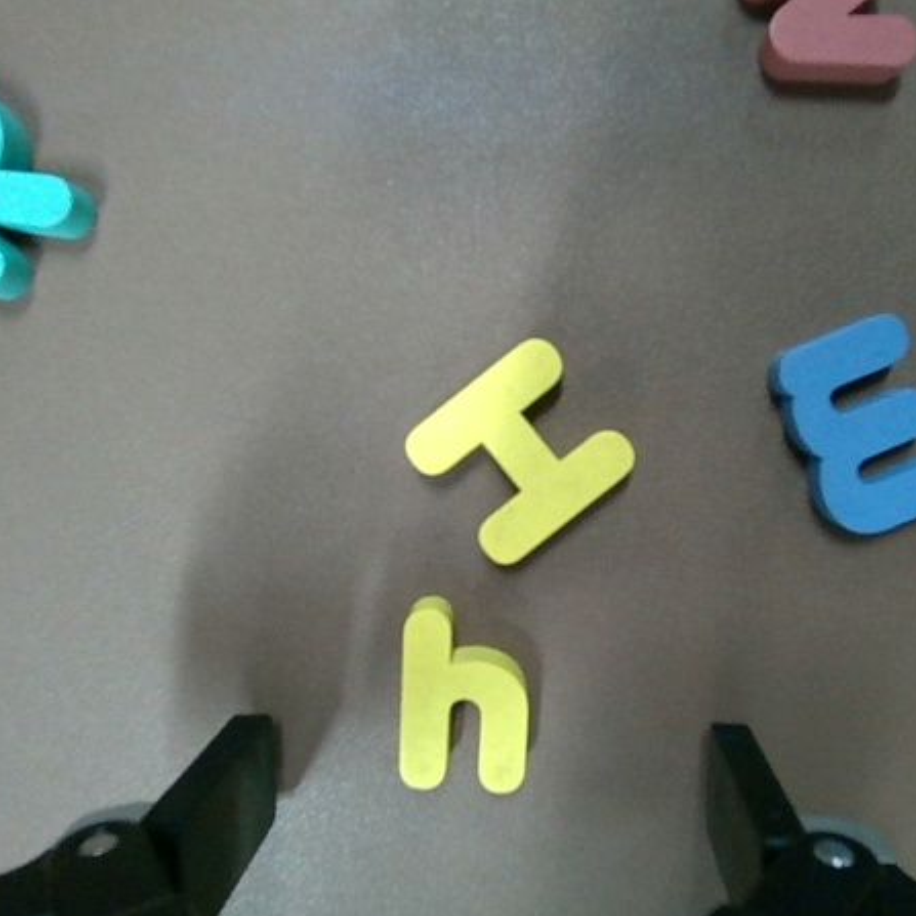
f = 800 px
Vertical misalignment, gripper frame, to the blue e-shaped letter: how much and which way? Report lengths in inches. Just the number. Use signs: + is down. -> -3
The blue e-shaped letter sideways from the fingers: how far? Report lengths in inches. Just the number. Use signs: + is right. -> +3
What's the depth of the blue e-shaped letter in this frame? Report lengths in inches. Just the number. -> 6
